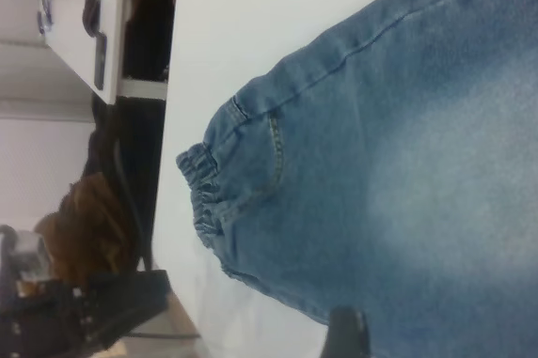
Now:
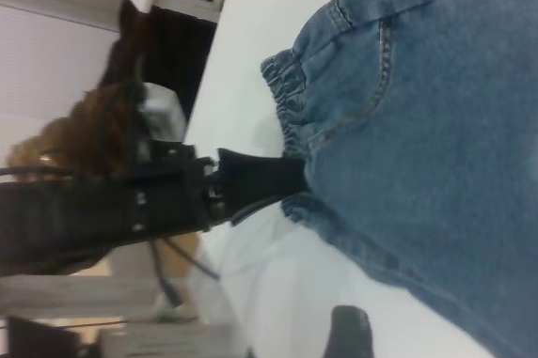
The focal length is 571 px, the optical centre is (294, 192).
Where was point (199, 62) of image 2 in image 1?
hidden
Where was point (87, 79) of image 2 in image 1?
[73, 171]
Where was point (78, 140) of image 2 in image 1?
[72, 232]
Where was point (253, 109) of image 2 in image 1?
hidden
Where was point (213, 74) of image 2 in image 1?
[167, 157]
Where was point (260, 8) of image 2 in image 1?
[192, 97]
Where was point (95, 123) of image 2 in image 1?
[85, 213]
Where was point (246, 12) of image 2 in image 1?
[183, 101]
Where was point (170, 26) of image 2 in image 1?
[139, 110]
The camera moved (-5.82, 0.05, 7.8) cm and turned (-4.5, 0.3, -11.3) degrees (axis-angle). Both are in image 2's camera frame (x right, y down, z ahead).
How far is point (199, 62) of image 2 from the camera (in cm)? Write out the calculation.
Match in image 1: hidden, so can't triangulate
Depth ≈ 185.6 cm
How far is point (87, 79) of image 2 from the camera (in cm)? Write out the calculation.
Match in image 1: (73, 171)
Lens distortion: small
Corrected for the turn = (73, 171) rotated by (4.5, -0.3, 11.3) degrees = (81, 82)
Shift in x = 81 - 87 = -6 px, too small to triangulate
Depth ≈ 291.2 cm
